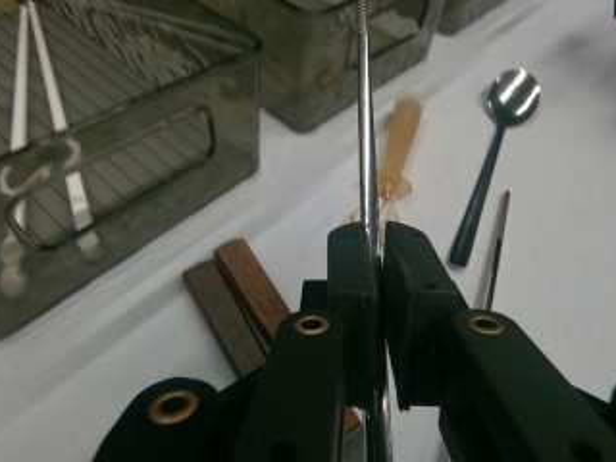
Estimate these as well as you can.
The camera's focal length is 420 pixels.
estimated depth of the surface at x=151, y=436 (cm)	5
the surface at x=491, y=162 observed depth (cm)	26
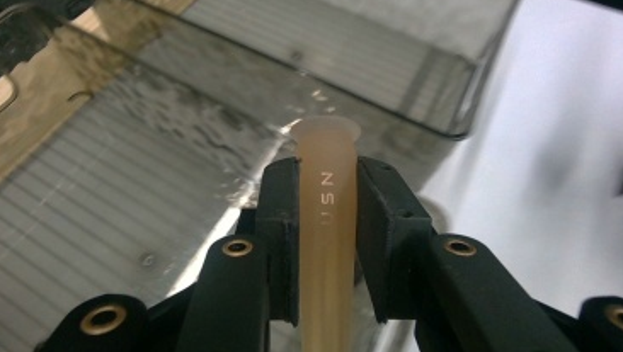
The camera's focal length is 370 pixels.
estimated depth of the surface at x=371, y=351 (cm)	20
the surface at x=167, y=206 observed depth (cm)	23
